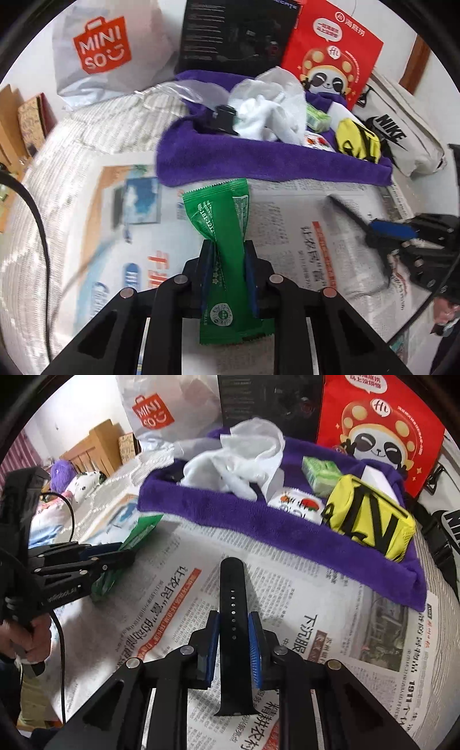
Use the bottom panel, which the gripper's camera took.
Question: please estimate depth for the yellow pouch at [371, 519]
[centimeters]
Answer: Close to 13.1 centimeters.

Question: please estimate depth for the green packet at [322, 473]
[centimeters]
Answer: Close to 17.7 centimeters.

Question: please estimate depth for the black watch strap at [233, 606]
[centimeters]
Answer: Close to 13.1 centimeters.

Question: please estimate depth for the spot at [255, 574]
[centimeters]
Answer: Close to 15.8 centimeters.

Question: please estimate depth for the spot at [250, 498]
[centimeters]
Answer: Close to 19.0 centimeters.

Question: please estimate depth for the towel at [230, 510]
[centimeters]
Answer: Close to 16.4 centimeters.

